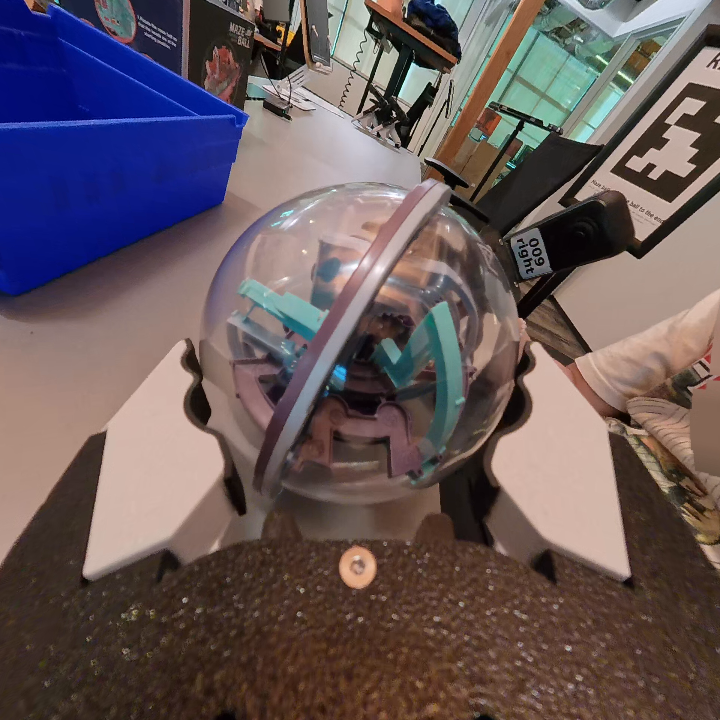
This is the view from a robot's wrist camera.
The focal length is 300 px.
Guess how far the surface at [109, 342] is from the lens.
a) 0.20 m b) 0.04 m c) 0.12 m d) 0.07 m
a) 0.20 m

Between the surface at [32, 233] and the surface at [622, 21], how far is it?
a) 13.24 m b) 9.06 m c) 6.20 m d) 19.36 m
c) 6.20 m

What is the direct line distance between the surface at [242, 255] and the surface at [433, 150]?
a) 8.75 m b) 6.05 m
b) 6.05 m

How long would a straight line from the surface at [558, 322] to the surface at [677, 259] be?
a) 1.76 m b) 1.03 m
b) 1.03 m

Which is closest to the camera between the surface at [558, 322] and the surface at [32, 233]?
a) the surface at [558, 322] b) the surface at [32, 233]
b) the surface at [32, 233]

